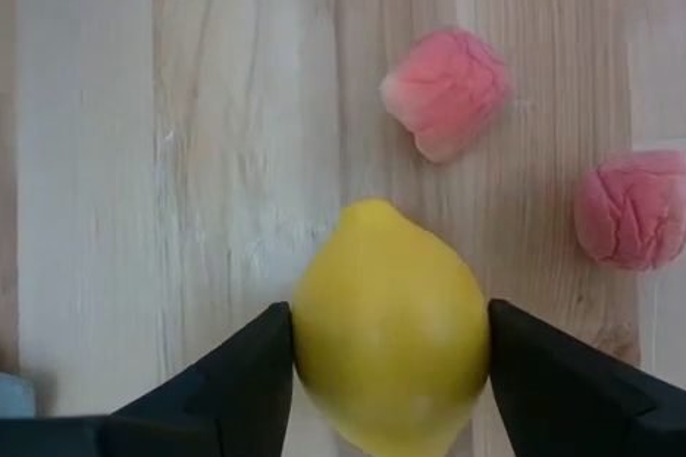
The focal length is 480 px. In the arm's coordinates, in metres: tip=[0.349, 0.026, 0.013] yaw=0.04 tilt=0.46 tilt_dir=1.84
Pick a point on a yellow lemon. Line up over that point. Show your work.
Yellow lemon: at (392, 332)
Where the gripper would land: (387, 325)
Error right in the picture ≈ 0.001 m
Error up in the picture ≈ 0.000 m
Picture right, in the arm's axes = (cos(yaw), sin(yaw)) = (cos(0.04), sin(0.04)) = (0.999, 0.040)
Picture up, in the arm's axes = (-sin(yaw), cos(yaw)) = (-0.040, 0.999)
Move = error right · picture right + error up · picture up = 0.001 · (0.999, 0.040) + 0.000 · (-0.040, 0.999) = (0.001, 0.000) m
Goal = tip + move = (0.349, 0.026) + (0.001, 0.000) = (0.350, 0.026) m
Distance to move = √(0.001² + 0.000²) = 0.001 m
Already lined up (within 0.02 m)? 0.001 < 0.02, so yes
